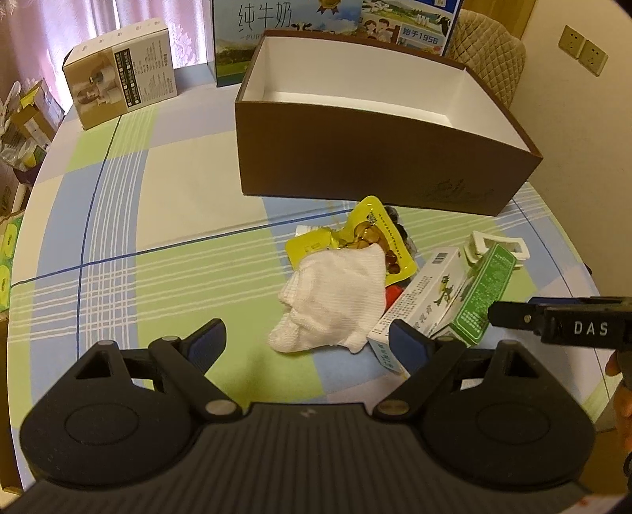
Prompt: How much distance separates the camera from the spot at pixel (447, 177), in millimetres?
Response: Its depth is about 290 millimetres.

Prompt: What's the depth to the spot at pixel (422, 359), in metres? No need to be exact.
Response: I'd say 0.10 metres.

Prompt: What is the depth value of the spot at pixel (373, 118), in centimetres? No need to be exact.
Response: It's roughly 23 centimetres from the lens.

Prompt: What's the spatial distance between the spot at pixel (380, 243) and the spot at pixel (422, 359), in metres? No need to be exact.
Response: The distance is about 0.16 metres.

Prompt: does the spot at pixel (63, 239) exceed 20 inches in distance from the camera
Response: no

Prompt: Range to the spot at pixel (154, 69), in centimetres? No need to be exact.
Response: Approximately 36 centimetres.

